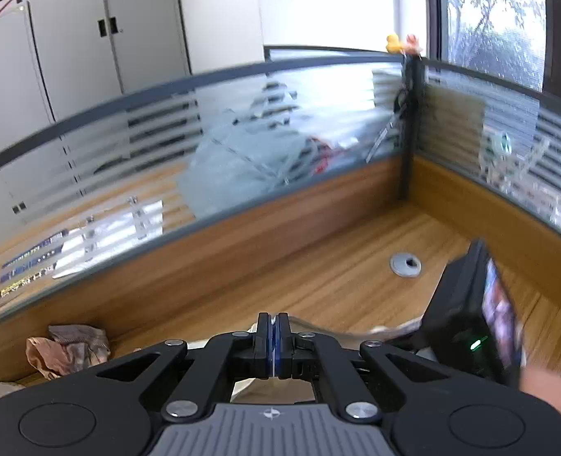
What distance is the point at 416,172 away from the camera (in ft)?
2.096

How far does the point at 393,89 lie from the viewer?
1.855 feet

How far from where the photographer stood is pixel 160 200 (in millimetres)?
416

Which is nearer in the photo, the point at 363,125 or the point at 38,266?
the point at 38,266

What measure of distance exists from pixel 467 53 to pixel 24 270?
1.838 meters

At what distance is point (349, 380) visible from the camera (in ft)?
0.225

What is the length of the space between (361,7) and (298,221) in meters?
1.632

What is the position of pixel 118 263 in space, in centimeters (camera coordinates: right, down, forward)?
(-23.5, 4.9, 40.1)

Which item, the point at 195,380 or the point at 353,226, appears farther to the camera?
the point at 353,226

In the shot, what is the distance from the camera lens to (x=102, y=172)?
13.63 inches

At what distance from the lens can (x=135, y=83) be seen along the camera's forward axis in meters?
1.672

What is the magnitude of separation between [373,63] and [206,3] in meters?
1.541

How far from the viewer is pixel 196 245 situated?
18.41 inches

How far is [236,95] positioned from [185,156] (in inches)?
4.56

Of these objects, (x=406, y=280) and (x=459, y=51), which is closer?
(x=406, y=280)

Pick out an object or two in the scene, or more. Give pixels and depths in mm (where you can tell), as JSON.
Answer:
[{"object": "crumpled pinkish garment", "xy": [68, 349], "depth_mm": 374}, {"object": "grey cable grommet", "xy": [405, 263]}]

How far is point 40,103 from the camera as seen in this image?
1.320 metres

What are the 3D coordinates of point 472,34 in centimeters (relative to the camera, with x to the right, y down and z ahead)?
(96.4, -99.0, 109.2)
